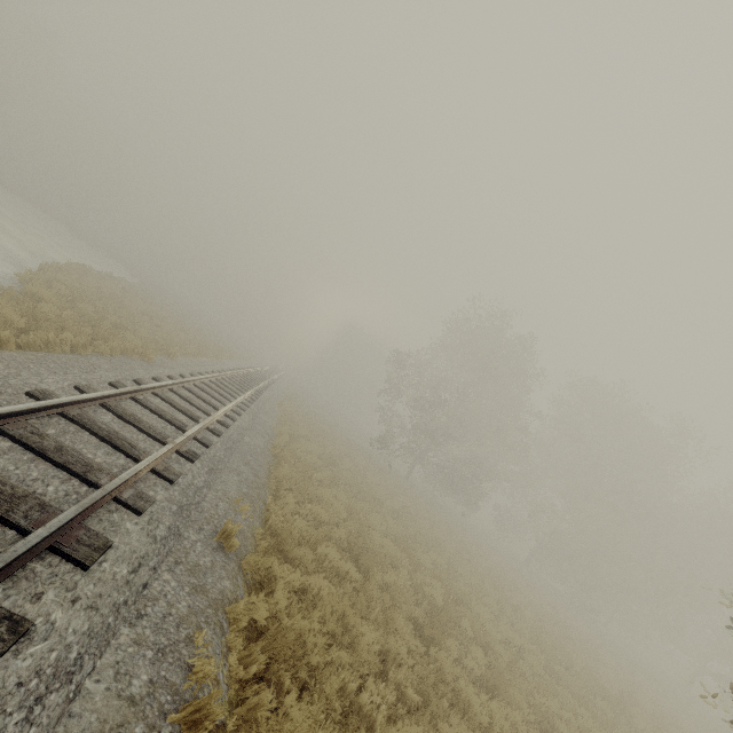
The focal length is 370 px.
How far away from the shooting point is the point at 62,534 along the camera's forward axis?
3527mm

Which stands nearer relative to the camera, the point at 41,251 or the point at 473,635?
the point at 473,635

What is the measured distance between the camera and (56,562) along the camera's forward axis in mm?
3322

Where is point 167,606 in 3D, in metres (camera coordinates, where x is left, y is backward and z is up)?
(2.11, -3.89, -2.55)

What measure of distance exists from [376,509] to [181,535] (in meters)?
11.0

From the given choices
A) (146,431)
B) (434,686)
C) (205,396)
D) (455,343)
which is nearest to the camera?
(434,686)

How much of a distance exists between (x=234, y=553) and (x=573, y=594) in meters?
33.9

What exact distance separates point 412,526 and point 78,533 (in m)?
16.2

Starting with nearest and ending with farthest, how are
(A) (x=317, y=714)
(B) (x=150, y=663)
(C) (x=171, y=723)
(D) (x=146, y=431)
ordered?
1. (C) (x=171, y=723)
2. (B) (x=150, y=663)
3. (A) (x=317, y=714)
4. (D) (x=146, y=431)

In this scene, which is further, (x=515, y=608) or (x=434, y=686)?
(x=515, y=608)

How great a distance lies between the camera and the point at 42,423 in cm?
508

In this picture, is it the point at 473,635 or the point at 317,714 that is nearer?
the point at 317,714

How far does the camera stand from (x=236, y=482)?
8.03 m

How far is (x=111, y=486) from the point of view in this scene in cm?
440

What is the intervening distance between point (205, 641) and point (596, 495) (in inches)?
1278

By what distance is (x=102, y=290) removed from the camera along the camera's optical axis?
65.1 ft

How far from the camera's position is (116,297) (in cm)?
2016
